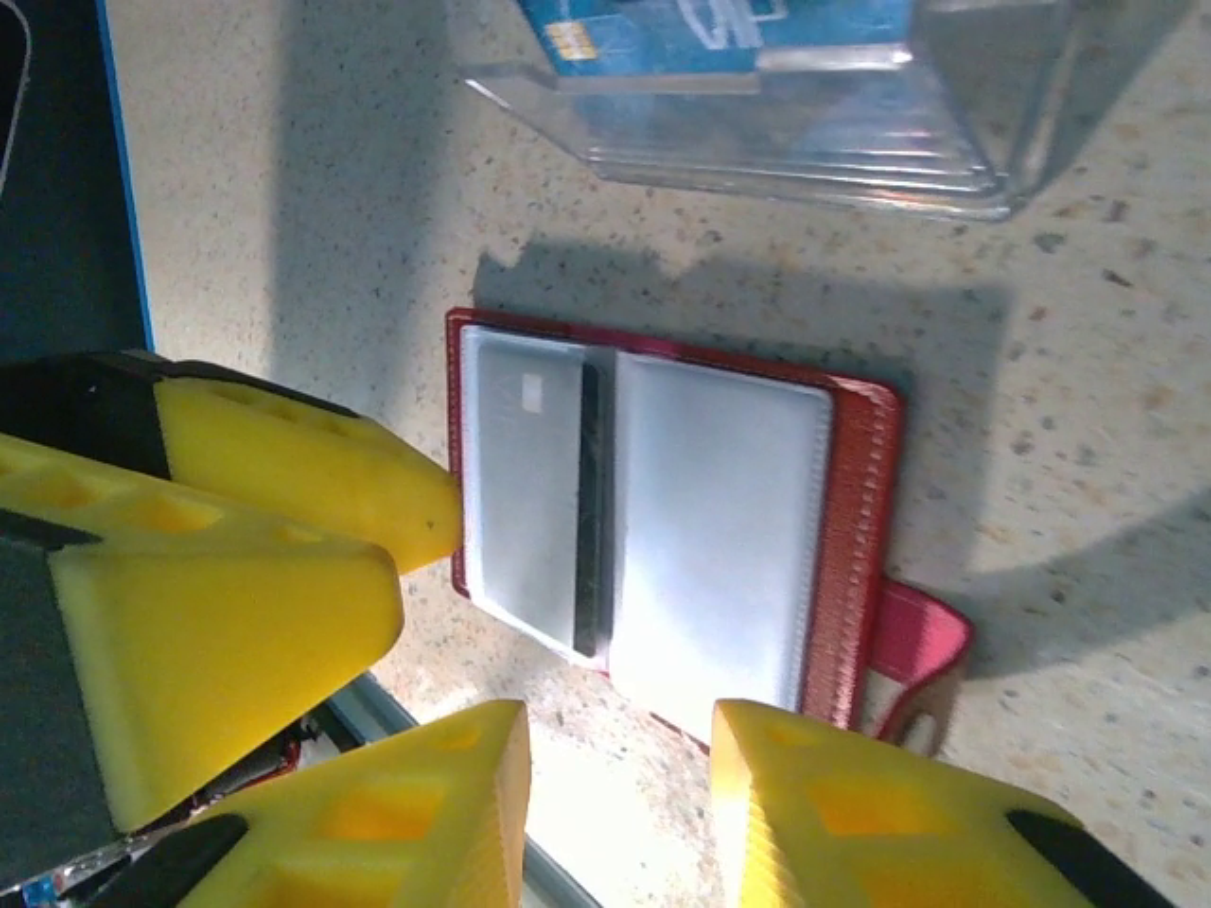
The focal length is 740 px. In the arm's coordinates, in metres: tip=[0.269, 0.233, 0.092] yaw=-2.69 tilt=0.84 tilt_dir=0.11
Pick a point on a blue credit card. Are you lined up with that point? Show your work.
Blue credit card: pixel (591, 36)
Spot straight below the gripper: (915, 571)
Error right in the image ≈ -0.058 m
Error up in the image ≈ 0.105 m
Image right, in the arm's axes = (cos(yaw), sin(yaw)) = (cos(-2.69), sin(-2.69)) = (-0.900, -0.436)
Image up, in the arm's axes = (-sin(yaw), cos(yaw)) = (0.436, -0.900)
Move = error right × image right + error up × image up = -0.058 × (-0.900, -0.436) + 0.105 × (0.436, -0.900) = (0.098, -0.069) m
Target = tip + move = (0.269, 0.233) + (0.098, -0.069) = (0.367, 0.164) m
Length of the move = √(0.098² + (-0.069)²) = 0.120 m
Lined up (within 0.02 m)? 0.120 ≥ 0.02, so no
